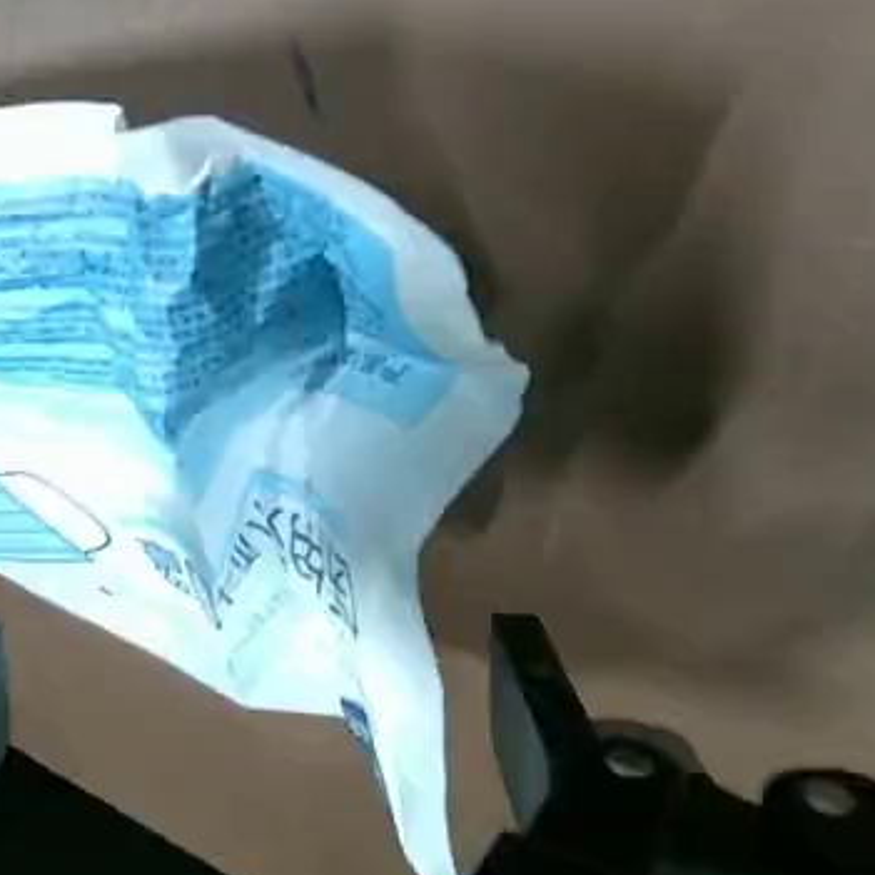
Q1. Please estimate the fingertips' distance from the glossy packet at pixel (78, 370).
A1. roughly 5.3 cm

